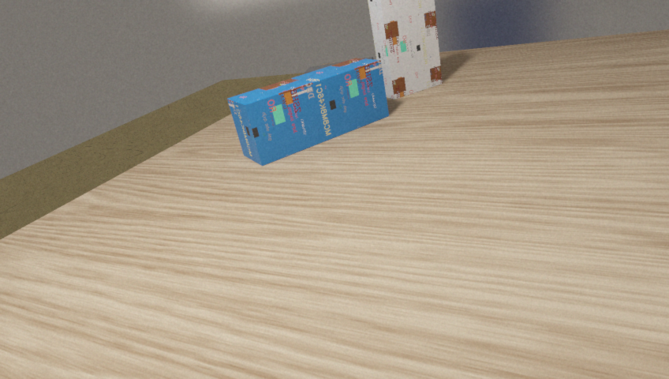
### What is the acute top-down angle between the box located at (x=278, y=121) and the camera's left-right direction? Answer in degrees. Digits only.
32

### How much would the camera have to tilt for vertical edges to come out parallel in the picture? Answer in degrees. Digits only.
25

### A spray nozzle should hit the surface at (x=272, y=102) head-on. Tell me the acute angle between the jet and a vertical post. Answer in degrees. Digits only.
90

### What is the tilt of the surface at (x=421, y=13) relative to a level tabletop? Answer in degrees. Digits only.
90

